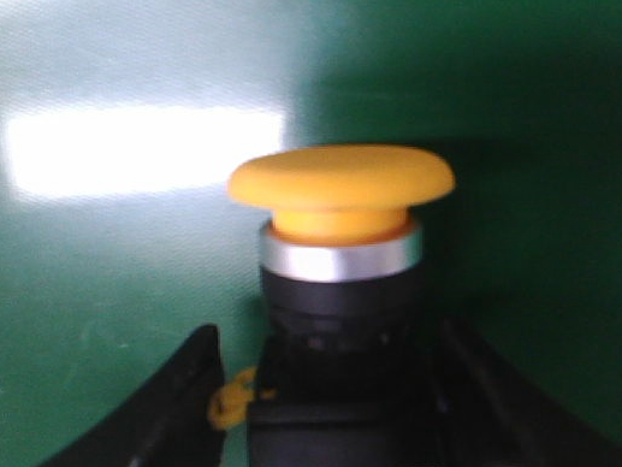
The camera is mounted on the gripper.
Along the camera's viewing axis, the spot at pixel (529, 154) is 5.3 in out.
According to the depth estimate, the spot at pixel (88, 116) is 5.7 in from the camera.
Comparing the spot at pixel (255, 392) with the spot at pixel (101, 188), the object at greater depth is the spot at pixel (101, 188).
